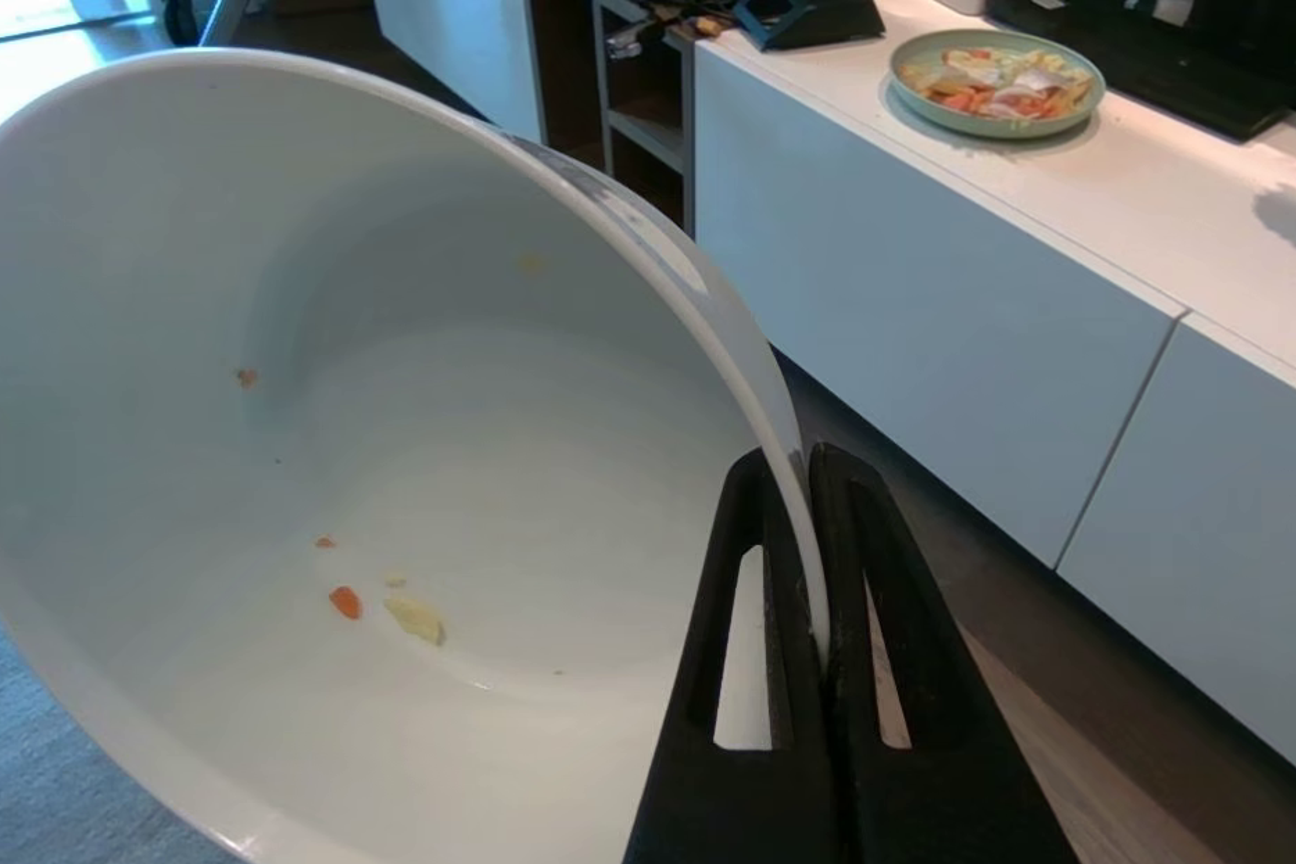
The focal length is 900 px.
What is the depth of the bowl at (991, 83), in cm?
81.5
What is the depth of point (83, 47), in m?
1.786
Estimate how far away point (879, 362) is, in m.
0.907
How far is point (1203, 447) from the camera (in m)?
0.646
